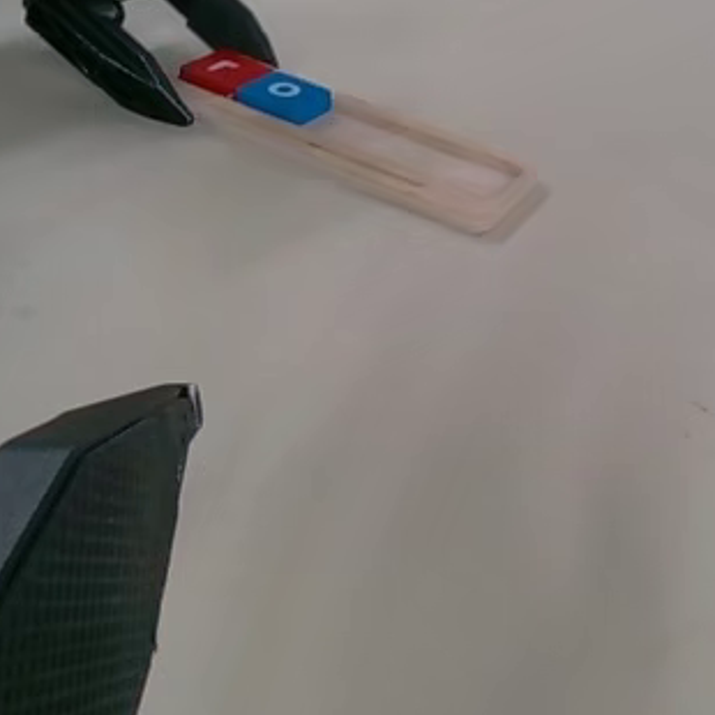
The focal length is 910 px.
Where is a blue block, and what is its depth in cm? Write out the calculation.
Location: (284, 98)
Edges: (250, 83), (328, 112)
Size in the image = √((328 - 250)² + (112 - 83)²) = 83 px
Physical size ≈ 3.8 cm
Distance = focal length × physical size / size in the image = 910 × 3.8 / 83 = 41.7 cm
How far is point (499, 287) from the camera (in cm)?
33.3
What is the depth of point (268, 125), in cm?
40.4
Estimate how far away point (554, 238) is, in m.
0.367
